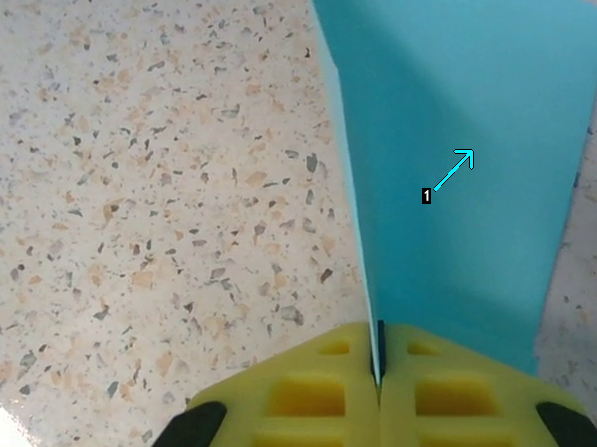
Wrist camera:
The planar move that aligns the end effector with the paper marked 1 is 2.4 cm right and 1.9 cm up.
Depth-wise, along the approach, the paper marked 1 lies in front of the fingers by 5.0 cm.
